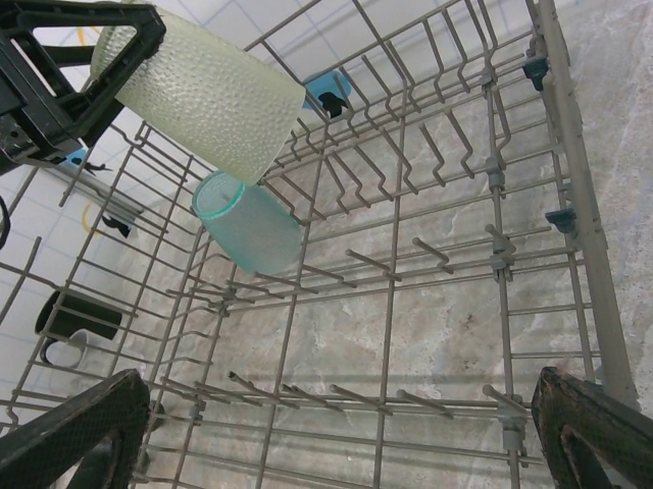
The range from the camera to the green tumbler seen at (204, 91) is 23 cm.
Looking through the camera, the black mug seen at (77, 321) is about 63 cm away.
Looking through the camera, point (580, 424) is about 8 cm away.
